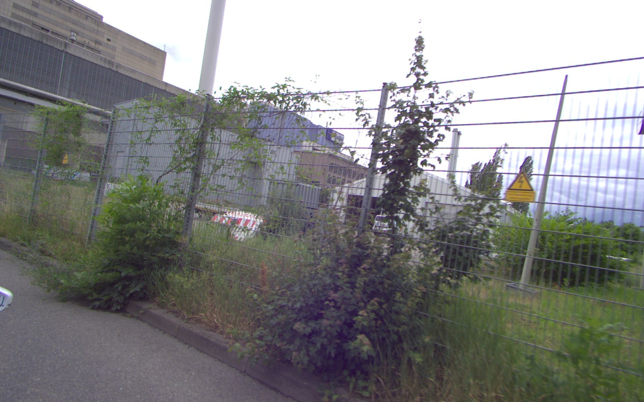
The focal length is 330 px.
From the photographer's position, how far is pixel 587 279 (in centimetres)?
1104

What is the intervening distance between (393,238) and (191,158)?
2.97m

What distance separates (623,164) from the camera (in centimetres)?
216

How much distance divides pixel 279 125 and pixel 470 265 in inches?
98.6

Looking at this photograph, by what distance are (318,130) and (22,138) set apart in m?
7.84

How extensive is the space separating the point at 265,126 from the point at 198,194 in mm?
1193

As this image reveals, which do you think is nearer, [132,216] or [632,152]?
[632,152]

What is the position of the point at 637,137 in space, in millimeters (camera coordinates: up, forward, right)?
(459, 2188, 2074)

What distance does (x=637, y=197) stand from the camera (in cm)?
207

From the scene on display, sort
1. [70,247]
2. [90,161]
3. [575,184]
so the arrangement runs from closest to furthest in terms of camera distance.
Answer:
[575,184] < [70,247] < [90,161]

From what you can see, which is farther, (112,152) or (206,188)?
(112,152)

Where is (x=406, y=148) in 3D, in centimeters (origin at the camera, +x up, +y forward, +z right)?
(53, 294, 74)

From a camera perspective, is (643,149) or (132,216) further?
(132,216)

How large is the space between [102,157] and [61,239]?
170 centimetres

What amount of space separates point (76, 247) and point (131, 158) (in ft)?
5.65

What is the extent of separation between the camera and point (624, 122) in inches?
87.8

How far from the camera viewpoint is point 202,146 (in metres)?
4.45

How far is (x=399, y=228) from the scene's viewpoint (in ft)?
10.5

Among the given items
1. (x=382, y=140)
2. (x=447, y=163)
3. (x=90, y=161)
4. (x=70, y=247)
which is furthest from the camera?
(x=90, y=161)

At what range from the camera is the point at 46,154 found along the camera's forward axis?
22.9ft

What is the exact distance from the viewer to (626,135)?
2.20m

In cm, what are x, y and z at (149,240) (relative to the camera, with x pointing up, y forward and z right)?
(-37, 425, -224)

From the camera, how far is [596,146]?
89.6 inches
